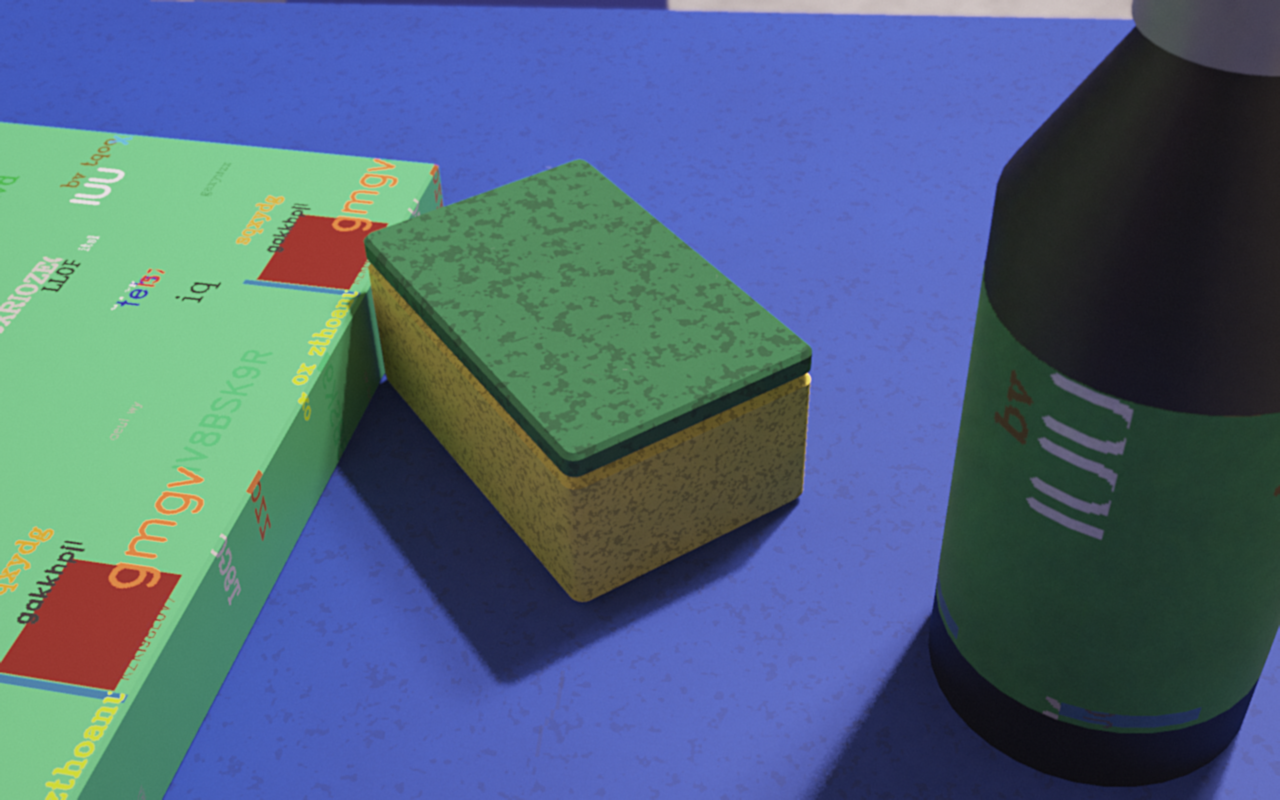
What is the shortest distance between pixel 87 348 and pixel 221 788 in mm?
103

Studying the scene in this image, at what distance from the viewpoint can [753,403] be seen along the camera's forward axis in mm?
295

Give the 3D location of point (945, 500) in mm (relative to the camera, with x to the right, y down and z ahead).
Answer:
(63, 21, 320)

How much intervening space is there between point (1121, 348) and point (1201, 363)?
0.01 m

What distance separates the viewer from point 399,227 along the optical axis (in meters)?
0.33

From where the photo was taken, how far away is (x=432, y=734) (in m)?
0.28

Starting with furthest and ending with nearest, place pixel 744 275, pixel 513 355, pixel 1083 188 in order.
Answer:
1. pixel 744 275
2. pixel 513 355
3. pixel 1083 188

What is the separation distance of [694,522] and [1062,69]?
0.23m

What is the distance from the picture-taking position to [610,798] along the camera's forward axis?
0.874ft

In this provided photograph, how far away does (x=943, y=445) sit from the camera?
1.093 ft

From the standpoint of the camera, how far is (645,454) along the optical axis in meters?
0.28

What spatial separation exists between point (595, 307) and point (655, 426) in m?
0.04

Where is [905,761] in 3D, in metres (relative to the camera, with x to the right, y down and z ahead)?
(0.046, 0.063, 0.271)

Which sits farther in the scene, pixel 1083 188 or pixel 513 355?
pixel 513 355

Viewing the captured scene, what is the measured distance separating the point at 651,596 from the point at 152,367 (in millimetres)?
112

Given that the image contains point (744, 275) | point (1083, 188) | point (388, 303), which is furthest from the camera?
point (744, 275)

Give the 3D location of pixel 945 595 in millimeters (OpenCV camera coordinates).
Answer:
(54, 34, 272)

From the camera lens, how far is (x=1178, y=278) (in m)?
0.20

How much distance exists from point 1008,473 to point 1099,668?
0.121ft

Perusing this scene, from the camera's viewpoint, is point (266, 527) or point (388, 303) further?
point (388, 303)

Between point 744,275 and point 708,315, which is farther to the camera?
point 744,275

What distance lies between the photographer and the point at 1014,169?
22.7 cm

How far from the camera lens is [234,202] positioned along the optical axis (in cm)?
36.3
